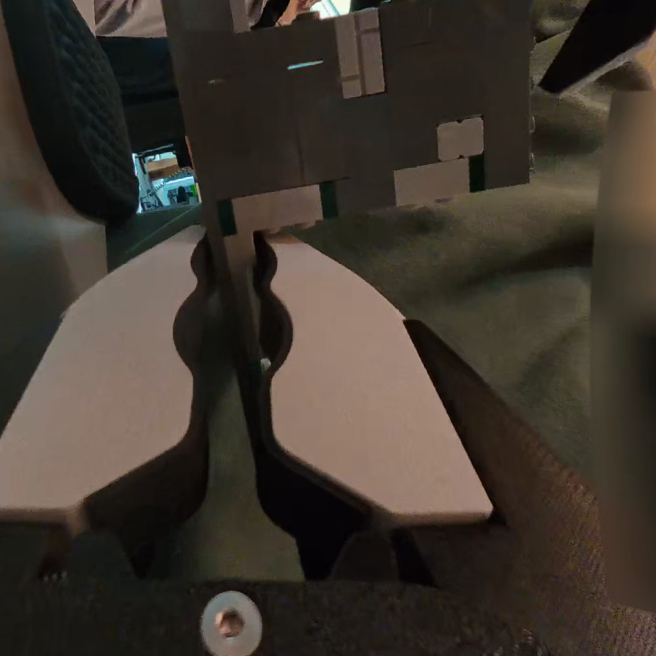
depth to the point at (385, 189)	11.2 centimetres.
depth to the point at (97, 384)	7.6 centimetres.
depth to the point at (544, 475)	7.7 centimetres.
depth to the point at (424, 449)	7.7 centimetres.
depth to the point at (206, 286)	12.0 centimetres.
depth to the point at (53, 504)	6.1 centimetres.
